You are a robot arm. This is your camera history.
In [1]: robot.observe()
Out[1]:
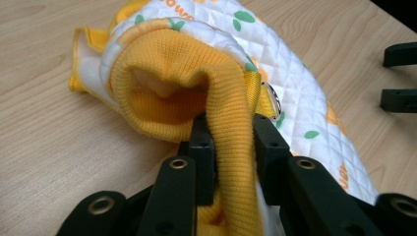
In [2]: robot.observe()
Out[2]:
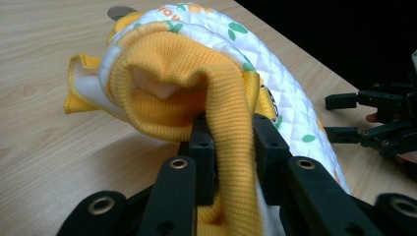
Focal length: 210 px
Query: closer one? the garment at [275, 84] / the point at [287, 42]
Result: the garment at [275, 84]
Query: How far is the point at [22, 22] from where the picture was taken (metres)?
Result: ~0.276 metres
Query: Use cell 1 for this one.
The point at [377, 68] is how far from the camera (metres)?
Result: ~0.237 metres
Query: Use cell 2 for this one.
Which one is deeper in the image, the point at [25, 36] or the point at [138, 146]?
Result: the point at [25, 36]
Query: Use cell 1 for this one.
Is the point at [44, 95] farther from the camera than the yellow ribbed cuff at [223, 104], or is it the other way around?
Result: the point at [44, 95]
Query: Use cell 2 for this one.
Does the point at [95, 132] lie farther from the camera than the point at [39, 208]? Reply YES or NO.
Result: YES
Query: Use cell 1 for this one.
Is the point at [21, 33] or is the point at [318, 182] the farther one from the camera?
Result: the point at [21, 33]
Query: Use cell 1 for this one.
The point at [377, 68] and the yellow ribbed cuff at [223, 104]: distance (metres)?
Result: ~0.245 metres
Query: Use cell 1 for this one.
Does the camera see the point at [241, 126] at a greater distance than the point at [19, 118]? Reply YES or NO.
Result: NO
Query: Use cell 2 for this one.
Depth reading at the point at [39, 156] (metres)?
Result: ~0.188 metres
